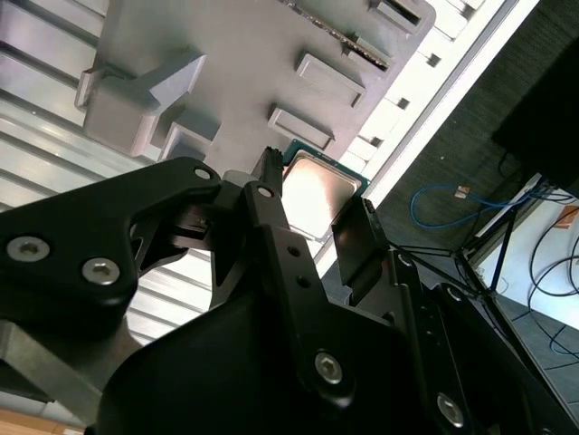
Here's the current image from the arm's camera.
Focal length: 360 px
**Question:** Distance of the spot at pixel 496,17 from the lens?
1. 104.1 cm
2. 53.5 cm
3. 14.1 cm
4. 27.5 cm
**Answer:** 4

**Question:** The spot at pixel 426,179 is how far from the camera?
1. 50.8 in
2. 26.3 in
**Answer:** 1

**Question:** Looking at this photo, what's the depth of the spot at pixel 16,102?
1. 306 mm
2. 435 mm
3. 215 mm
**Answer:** 1

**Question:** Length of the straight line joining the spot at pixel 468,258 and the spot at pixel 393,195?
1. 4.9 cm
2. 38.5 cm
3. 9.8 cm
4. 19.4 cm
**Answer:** 2

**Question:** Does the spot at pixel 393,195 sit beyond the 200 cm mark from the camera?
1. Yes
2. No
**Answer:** 2

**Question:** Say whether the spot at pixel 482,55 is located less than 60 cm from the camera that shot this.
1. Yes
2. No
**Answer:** 1

